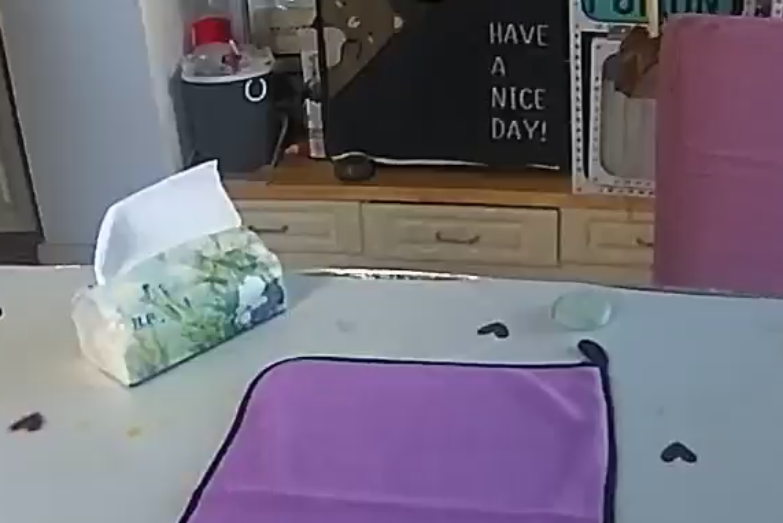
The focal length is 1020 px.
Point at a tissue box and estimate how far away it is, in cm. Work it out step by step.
Location: (192, 295)
Edge pixels: (81, 350), (274, 256)
Span in pixels = √((274 − 81)² + (350 − 256)²) = 215 px
True span ≈ 18.7 cm
Distance from the camera = focal length × true span ÷ span in pixels = 1020 × 18.7 ÷ 215 = 88.7 cm
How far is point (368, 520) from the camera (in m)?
0.679
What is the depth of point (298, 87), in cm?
254.3
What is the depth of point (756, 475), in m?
0.689
